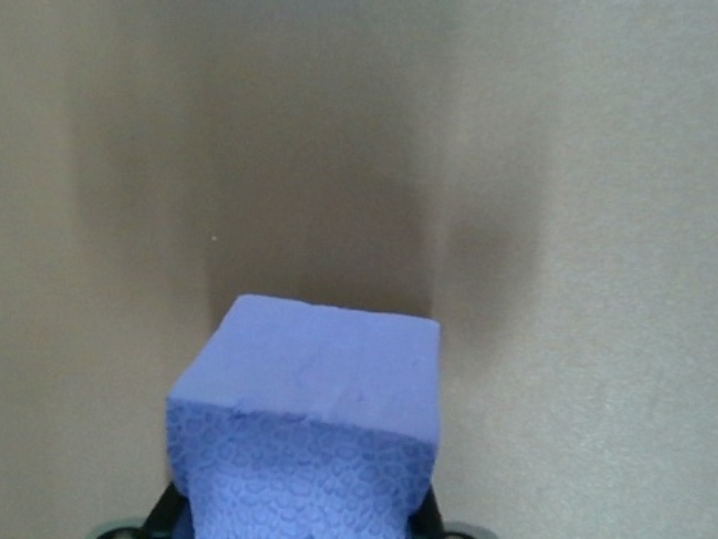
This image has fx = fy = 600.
1. Along the camera's viewing axis, how much farther is the spot at pixel (418,291) than the purple block at (308,467)? Reply in plain English.
Something like 6.0cm.
2. Which is the closer of the two, the spot at pixel (310,493) or the spot at pixel (585,284)? Reply in plain English.
The nearer one is the spot at pixel (310,493).
3. Please report the distance between the lens and the spot at pixel (654,429). Reply in plain English.
Estimated at 17.4cm.
